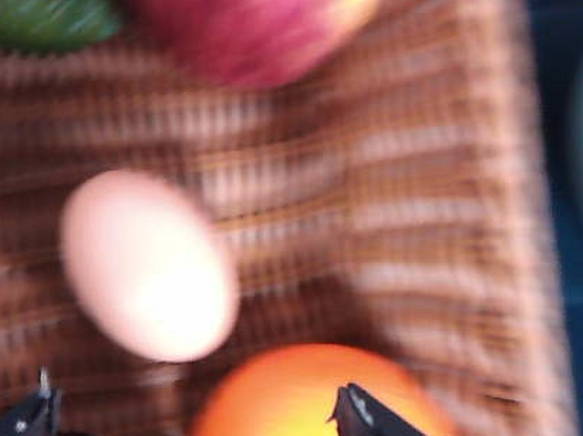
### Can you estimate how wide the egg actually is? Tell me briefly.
0.044 meters wide.

